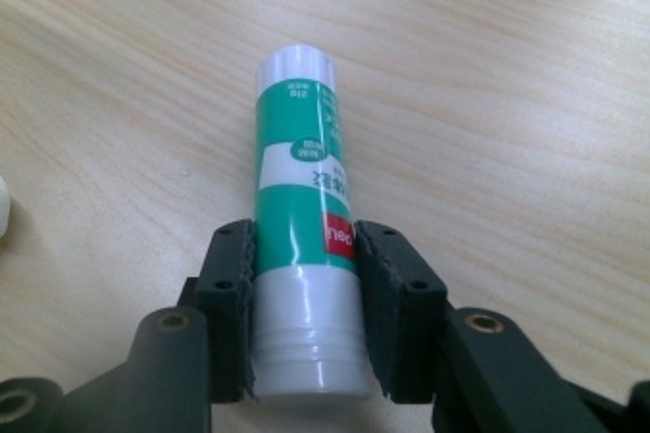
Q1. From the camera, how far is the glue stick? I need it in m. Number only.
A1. 0.078

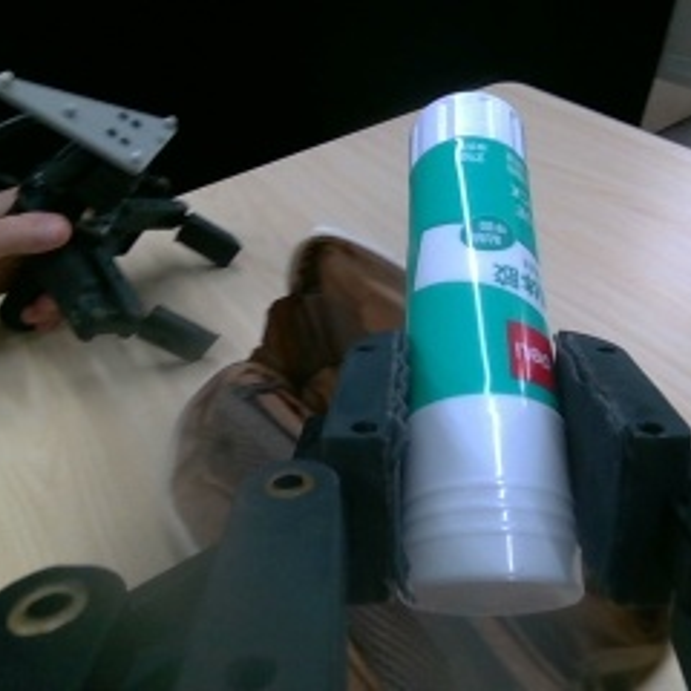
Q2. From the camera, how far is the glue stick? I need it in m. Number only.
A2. 0.082

